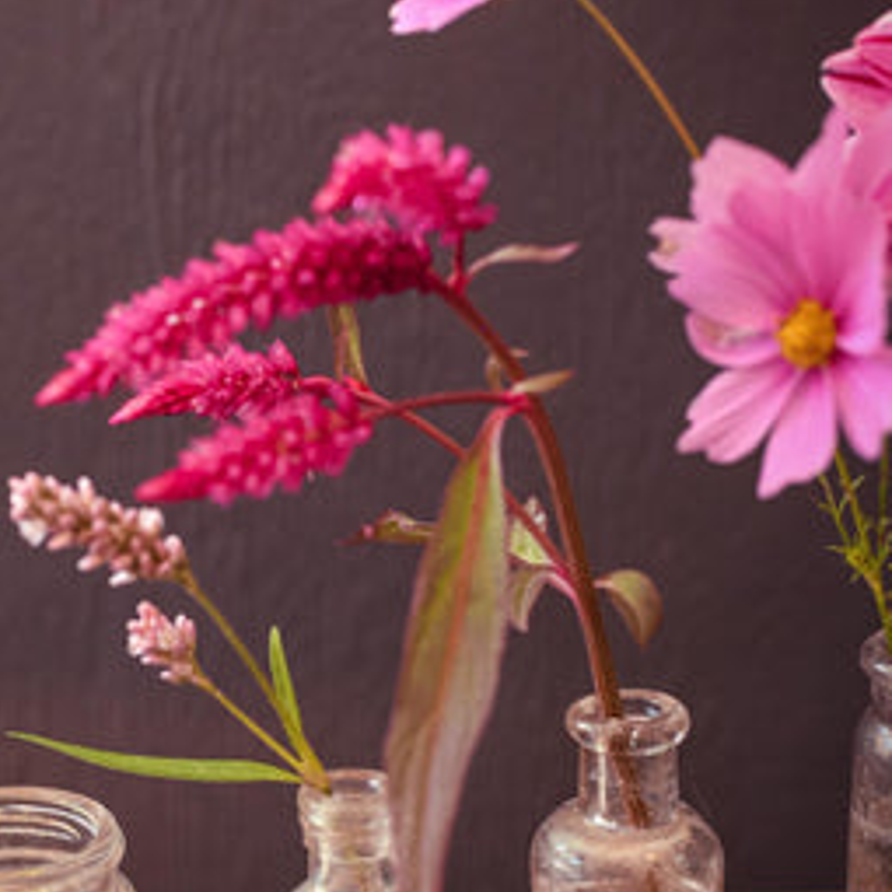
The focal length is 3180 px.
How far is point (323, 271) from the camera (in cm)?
52.2
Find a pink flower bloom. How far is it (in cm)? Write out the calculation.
Location: (243, 299)
Opposite edges: (40, 390), (421, 232)
Size in pixels = √((421 − 40)² + (390 − 232)²) = 412 px
Real size ≈ 6.8 cm
Distance from the camera = focal length × real size ÷ size in pixels = 3180 × 6.8 ÷ 412 = 52.5 cm
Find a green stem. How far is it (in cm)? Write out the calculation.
Location: (561, 508)
Opposite edges: (463, 292), (620, 711)
Size in pixels = √((620 − 463)² + (711 − 292)²) = 447 px
Real size ≈ 8.2 cm
Distance from the camera = focal length × real size ÷ size in pixels = 3180 × 8.2 ÷ 447 = 58.3 cm
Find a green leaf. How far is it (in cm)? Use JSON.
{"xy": [449, 673], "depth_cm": 53.0}
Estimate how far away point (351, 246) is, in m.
0.524
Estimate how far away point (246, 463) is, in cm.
51.6
